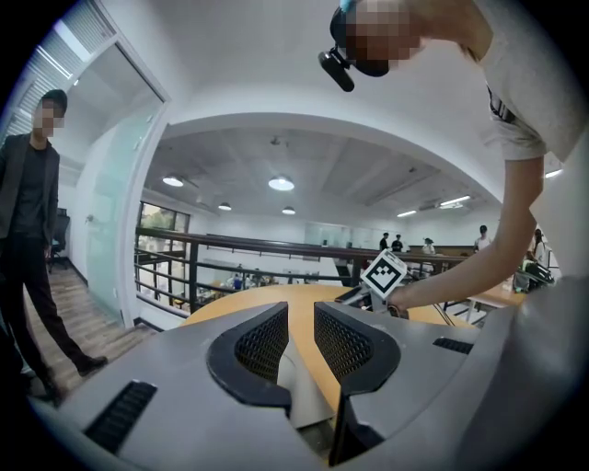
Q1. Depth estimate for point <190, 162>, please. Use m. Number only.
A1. 3.34

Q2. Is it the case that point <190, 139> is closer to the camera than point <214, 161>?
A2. yep

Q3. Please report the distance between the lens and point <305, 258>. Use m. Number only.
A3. 6.33

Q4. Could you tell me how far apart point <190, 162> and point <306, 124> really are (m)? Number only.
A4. 4.23

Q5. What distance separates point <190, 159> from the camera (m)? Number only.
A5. 3.21

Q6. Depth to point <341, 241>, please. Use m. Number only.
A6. 6.16

